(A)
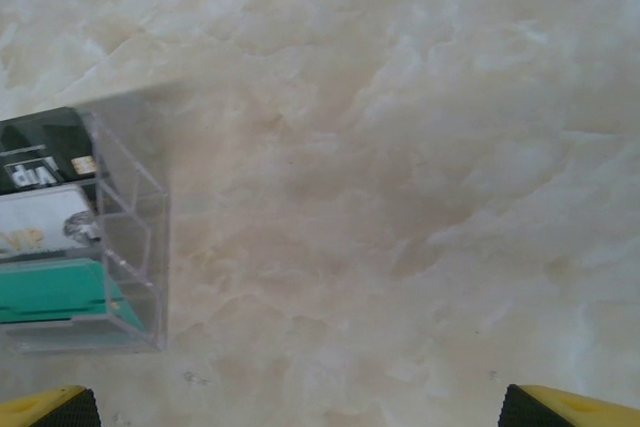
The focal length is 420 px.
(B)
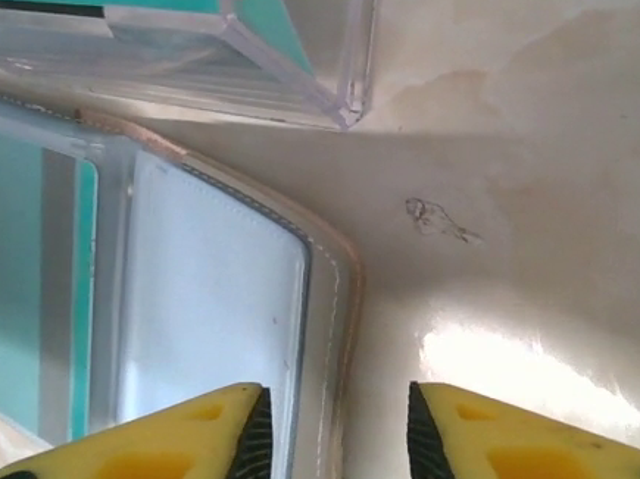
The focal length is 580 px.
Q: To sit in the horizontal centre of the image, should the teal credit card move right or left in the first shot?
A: right
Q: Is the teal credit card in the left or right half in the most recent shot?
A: left
